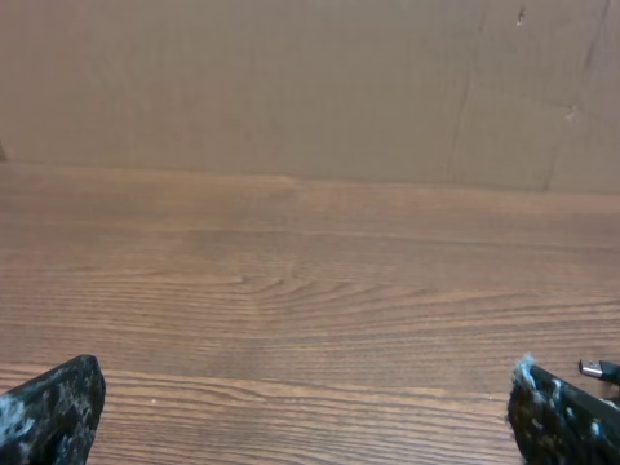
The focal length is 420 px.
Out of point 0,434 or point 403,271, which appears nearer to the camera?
point 0,434

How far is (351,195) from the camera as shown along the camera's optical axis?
0.572 metres

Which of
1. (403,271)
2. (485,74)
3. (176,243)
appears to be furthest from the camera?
(485,74)

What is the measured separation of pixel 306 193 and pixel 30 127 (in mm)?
423

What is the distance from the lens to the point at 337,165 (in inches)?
24.10

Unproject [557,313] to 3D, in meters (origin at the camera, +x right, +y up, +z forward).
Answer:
(0.222, -0.073, 0.373)

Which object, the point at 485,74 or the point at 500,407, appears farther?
the point at 485,74

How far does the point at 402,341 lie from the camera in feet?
1.105

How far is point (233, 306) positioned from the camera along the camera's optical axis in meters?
0.369

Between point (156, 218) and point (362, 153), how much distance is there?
293 mm

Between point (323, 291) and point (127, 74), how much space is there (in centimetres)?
41.3

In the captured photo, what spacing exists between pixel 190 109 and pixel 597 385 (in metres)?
0.550

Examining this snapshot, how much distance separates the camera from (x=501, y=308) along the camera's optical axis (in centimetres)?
37.8

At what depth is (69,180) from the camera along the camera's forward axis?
1.928ft

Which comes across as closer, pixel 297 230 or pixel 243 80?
pixel 297 230

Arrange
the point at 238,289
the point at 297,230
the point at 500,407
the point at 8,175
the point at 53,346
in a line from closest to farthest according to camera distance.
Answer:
the point at 500,407 → the point at 53,346 → the point at 238,289 → the point at 297,230 → the point at 8,175

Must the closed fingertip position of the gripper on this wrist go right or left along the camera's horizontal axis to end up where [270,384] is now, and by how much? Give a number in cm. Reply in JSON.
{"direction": "left", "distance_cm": 2.8}

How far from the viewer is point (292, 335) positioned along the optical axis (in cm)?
34.1

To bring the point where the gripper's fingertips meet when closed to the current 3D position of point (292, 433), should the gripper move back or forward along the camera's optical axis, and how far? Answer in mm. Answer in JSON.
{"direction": "forward", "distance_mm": 170}

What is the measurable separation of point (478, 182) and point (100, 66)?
554mm

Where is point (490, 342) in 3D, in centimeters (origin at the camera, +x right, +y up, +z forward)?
(14.7, -9.0, 33.8)

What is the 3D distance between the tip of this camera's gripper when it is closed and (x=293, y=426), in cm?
19.7

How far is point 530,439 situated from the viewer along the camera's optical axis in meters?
0.087

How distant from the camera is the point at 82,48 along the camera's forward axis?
21.83 inches

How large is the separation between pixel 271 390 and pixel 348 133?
1.298 ft

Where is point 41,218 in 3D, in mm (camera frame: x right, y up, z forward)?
(-315, 16, 492)

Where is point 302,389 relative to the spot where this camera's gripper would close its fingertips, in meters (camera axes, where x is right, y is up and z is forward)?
(-0.005, -0.076, 0.199)
